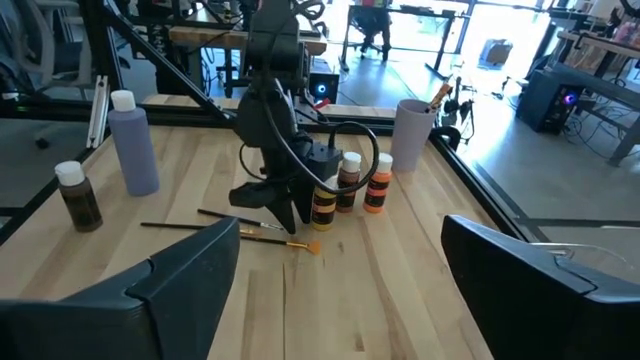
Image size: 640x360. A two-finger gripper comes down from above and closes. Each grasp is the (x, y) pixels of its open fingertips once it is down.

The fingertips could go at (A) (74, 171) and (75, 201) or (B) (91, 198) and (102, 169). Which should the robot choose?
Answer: A

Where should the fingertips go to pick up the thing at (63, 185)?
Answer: [[48, 186], [99, 186]]

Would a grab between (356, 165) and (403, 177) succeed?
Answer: Yes

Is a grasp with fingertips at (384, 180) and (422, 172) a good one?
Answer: No

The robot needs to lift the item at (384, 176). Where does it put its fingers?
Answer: [[358, 173], [397, 166]]

